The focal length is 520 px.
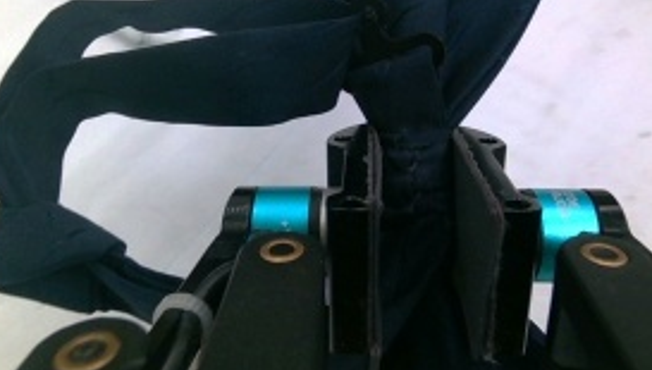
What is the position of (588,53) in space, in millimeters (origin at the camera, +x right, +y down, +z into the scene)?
(101, -51, 190)

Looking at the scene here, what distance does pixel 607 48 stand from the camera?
19.1cm

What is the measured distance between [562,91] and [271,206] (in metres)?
0.15

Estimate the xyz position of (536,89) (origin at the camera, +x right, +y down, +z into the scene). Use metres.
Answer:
(0.078, -0.035, 0.184)

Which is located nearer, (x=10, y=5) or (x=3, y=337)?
(x=3, y=337)

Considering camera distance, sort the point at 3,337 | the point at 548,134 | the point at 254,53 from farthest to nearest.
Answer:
the point at 548,134 > the point at 3,337 > the point at 254,53

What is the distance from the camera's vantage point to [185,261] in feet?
0.54

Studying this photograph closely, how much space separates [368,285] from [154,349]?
31mm

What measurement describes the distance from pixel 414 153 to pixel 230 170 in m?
0.10

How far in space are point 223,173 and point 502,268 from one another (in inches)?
4.65

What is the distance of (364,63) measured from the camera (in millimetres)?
79

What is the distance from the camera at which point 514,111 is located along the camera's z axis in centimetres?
18.1

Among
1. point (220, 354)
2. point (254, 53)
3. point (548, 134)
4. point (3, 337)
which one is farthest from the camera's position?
point (548, 134)

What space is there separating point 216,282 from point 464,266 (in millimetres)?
39

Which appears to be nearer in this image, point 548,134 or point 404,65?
point 404,65

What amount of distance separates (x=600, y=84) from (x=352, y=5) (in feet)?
0.48

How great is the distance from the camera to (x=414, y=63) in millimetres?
78

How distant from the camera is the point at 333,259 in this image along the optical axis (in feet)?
0.24

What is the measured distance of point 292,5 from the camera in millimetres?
80

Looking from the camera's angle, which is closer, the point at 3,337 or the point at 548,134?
the point at 3,337

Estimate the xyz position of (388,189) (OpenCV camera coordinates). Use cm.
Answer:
(1.1, 0.1, 8.7)

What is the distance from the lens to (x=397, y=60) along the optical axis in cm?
7.8

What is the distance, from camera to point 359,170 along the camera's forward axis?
8.1cm
